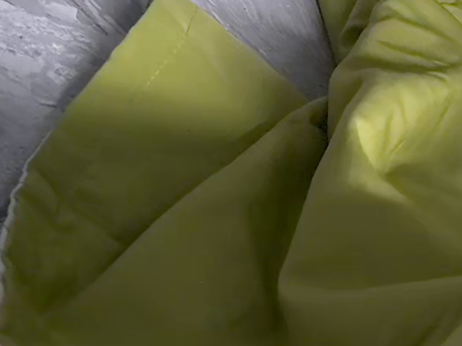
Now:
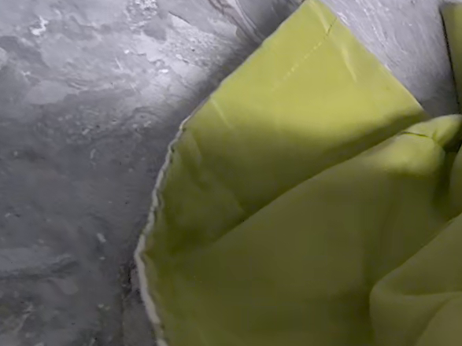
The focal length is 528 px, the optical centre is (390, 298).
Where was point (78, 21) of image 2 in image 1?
out of view
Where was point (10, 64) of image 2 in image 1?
out of view
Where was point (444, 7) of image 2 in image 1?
out of view
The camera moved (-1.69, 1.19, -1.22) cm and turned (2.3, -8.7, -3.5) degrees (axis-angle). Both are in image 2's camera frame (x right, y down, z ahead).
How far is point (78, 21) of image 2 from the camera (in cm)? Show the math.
Same point in image 1: out of view, so can't triangulate
Estimated depth ≈ 22.1 cm
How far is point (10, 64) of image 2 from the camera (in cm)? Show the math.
Same point in image 1: out of view, so can't triangulate
Estimated depth ≈ 20.2 cm
